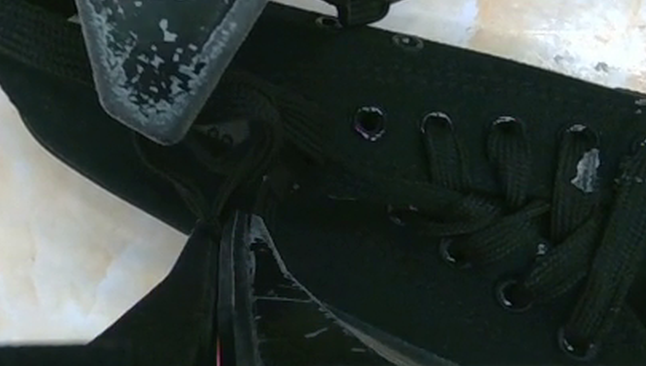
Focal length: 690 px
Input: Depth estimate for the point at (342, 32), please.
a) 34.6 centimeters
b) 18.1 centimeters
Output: b) 18.1 centimeters
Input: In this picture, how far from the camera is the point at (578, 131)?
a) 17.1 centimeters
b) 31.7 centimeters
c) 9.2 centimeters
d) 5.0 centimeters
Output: a) 17.1 centimeters
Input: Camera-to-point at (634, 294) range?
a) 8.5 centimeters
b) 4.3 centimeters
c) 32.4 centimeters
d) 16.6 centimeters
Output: d) 16.6 centimeters
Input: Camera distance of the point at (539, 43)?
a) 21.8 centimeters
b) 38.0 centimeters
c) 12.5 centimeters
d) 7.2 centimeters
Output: a) 21.8 centimeters
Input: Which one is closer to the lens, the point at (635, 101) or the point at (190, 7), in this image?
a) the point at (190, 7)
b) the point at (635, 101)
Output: a) the point at (190, 7)
